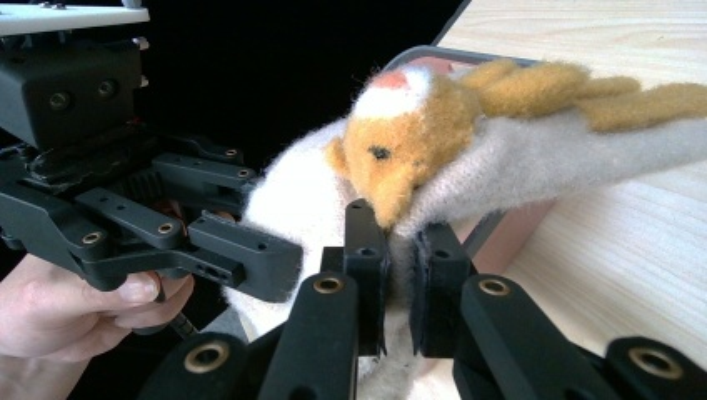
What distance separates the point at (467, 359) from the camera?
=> Around 6.8 cm
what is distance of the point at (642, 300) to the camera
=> Around 23.5 cm
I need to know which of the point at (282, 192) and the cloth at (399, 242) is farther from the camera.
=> The point at (282, 192)
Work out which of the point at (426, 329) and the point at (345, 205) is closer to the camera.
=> The point at (426, 329)
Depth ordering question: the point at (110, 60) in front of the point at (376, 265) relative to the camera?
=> Nope
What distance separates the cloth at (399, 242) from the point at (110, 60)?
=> Around 15.1 cm
